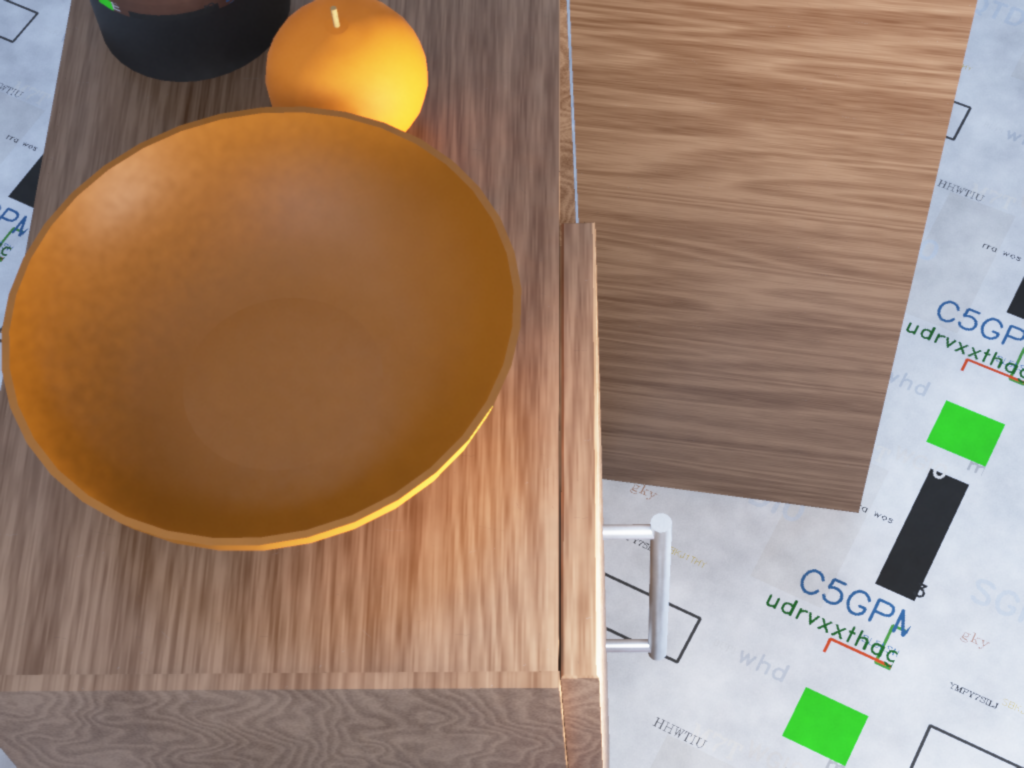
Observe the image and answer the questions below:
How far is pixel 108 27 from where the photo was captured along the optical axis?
81.5 centimetres

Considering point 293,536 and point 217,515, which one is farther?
point 217,515

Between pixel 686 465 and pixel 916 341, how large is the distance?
0.756 feet

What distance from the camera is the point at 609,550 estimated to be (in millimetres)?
1377

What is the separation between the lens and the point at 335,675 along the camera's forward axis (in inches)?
26.63

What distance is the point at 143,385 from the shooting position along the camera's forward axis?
29.03 inches

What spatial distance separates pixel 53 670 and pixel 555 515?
19.5 centimetres

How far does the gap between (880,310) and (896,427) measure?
288mm

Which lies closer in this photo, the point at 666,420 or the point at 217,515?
the point at 217,515

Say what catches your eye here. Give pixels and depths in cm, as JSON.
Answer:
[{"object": "bowl", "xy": [261, 328], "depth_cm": 75.2}]

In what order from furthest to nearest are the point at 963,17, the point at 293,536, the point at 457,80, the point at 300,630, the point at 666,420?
the point at 666,420
the point at 963,17
the point at 457,80
the point at 300,630
the point at 293,536

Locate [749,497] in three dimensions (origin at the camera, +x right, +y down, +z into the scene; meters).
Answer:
(0.178, 0.085, 1.388)

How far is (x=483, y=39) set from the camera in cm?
83.0

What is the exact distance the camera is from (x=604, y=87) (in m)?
1.013

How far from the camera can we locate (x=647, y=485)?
55.26 inches

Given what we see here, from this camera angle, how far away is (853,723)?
4.260 ft

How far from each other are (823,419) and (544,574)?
615 millimetres

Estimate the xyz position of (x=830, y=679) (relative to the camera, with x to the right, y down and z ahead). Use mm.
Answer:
(226, 210, 1316)
